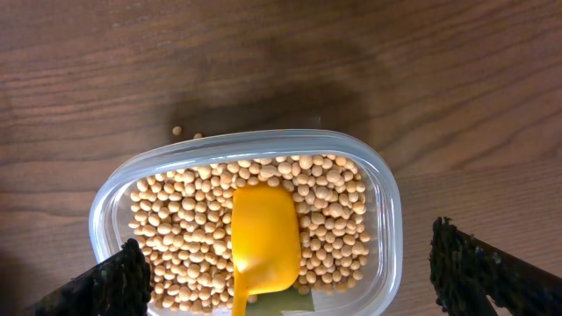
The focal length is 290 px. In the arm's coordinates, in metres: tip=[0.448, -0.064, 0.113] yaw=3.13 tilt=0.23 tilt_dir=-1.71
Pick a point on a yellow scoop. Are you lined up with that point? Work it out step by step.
Yellow scoop: at (266, 245)
Going straight down, the gripper lands at: (275, 195)
Offset right in the image ≈ -0.005 m
Offset up in the image ≈ -0.026 m
Image right, in the arm's axes = (cos(yaw), sin(yaw)) = (cos(3.13), sin(3.13)) = (-1.000, 0.012)
Image up, in the arm's axes = (-sin(yaw), cos(yaw)) = (-0.012, -1.000)
Move = offset right * image right + offset up * image up = -0.005 * (-1.000, 0.012) + (-0.026) * (-0.012, -1.000) = (0.005, 0.026) m
Target = tip + move = (0.448, -0.064) + (0.005, 0.026) = (0.453, -0.038) m
Distance to move = sqrt(0.005^2 + 0.026^2) = 0.026 m
Lined up (within 0.02 m)? 0.026 >= 0.02, so no
